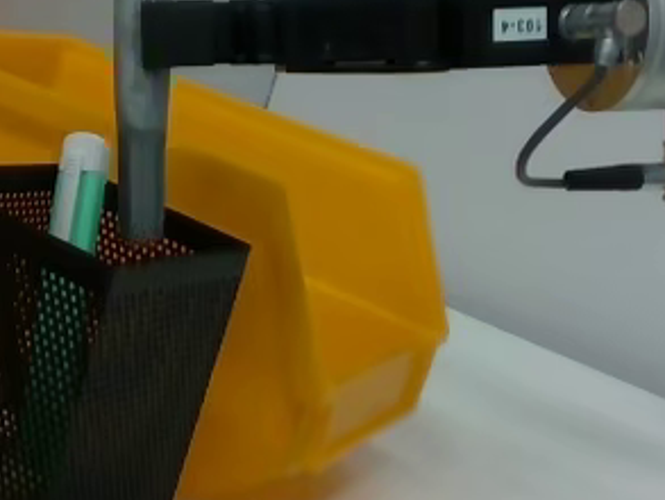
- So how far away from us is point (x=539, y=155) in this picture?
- Approximately 89 centimeters.
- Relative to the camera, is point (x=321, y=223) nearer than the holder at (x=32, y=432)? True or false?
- False
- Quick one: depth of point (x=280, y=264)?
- I'd say 45 centimeters.
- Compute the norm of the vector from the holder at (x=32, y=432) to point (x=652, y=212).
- Around 58 centimeters.
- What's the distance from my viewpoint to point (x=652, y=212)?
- 87 centimeters, roughly.
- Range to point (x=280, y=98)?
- Somewhere near 94 centimeters.
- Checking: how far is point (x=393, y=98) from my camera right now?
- 91 centimeters, roughly.
